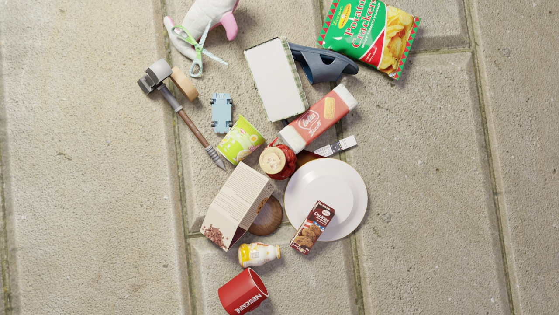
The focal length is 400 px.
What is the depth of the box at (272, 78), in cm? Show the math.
Edges: (263, 42), (289, 117)
Physical size across the line of sight: about 20.7 cm
Apparent size = sqrt((289 - 263)^2 + (117 - 42)^2) = 79 px
Depth = focal length * physical size / apparent size = 400 * 20.7 / 79 = 104.8 cm
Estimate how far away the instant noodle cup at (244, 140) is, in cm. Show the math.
Edges: (253, 126), (224, 156)
Physical size across the line of sight: about 11.1 cm
Apparent size = sqrt((253 - 224)^2 + (156 - 126)^2) = 42 px
Depth = focal length * physical size / apparent size = 400 * 11.1 / 42 = 105.7 cm
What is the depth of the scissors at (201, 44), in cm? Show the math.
Edges: (179, 25), (199, 76)
Physical size across the line of sight: about 14.3 cm
Apparent size = sqrt((199 - 179)^2 + (76 - 25)^2) = 55 px
Depth = focal length * physical size / apparent size = 400 * 14.3 / 55 = 104.0 cm
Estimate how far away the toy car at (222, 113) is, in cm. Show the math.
Edges: (221, 93), (221, 133)
Physical size across the line of sight: about 10.9 cm
Apparent size = 133 - 93 = 40 px
Depth = focal length * physical size / apparent size = 400 * 10.9 / 40 = 109.0 cm
